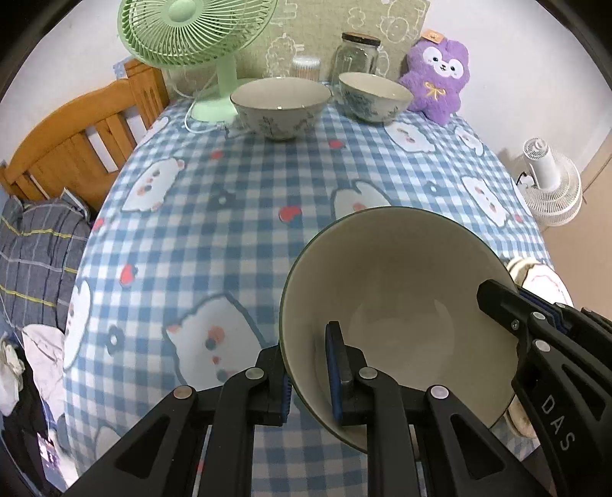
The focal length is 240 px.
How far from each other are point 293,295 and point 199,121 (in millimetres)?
378

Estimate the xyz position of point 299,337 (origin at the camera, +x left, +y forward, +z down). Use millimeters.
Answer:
(4, 96, 30)

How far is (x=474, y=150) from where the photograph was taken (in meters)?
0.333

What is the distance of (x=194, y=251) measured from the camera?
20.4 centimetres

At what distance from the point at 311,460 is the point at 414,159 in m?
0.374

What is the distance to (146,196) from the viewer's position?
23.0 centimetres

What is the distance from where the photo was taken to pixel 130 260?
0.193 meters

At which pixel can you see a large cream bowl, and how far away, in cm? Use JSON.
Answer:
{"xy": [398, 306], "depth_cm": 13.5}

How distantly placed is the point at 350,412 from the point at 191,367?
14.8 centimetres

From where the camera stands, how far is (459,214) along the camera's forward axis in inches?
9.92

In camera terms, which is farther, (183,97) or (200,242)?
(183,97)

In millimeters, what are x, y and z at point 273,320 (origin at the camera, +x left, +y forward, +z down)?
(28, 182, 43)

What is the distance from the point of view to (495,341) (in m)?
0.097

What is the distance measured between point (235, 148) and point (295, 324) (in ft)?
0.886

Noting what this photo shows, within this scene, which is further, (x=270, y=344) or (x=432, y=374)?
(x=270, y=344)

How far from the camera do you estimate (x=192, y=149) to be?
27.1 centimetres

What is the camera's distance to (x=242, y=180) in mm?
247
